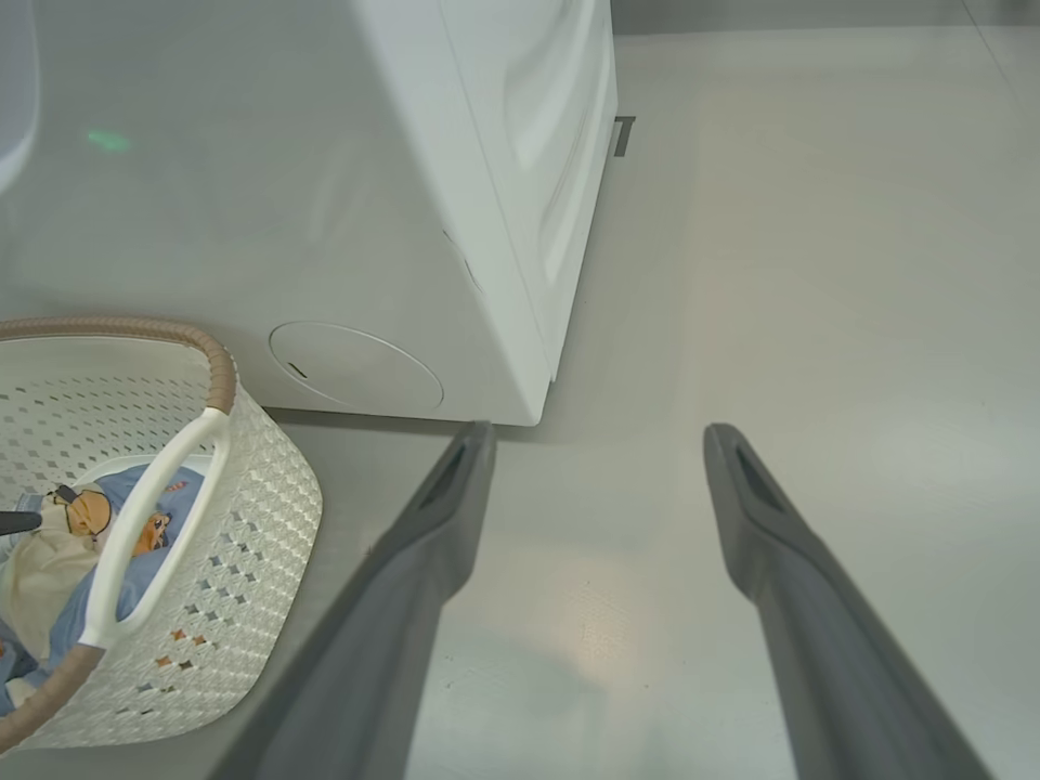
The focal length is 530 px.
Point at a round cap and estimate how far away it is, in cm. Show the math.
Position in the image: (355, 367)
Endpoints: (269, 349), (443, 396)
Size in pixels = sqrt((443 - 269)**2 + (396 - 349)**2) = 180 px
True size ~ 10.8 cm
Distance from the camera = focal length * true size / size in pixels = 530 * 10.8 / 180 = 31.8 cm
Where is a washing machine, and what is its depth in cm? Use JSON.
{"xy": [449, 216], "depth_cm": 22.0}
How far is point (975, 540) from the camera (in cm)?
30.9
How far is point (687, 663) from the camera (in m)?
0.293
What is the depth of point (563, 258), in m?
0.400
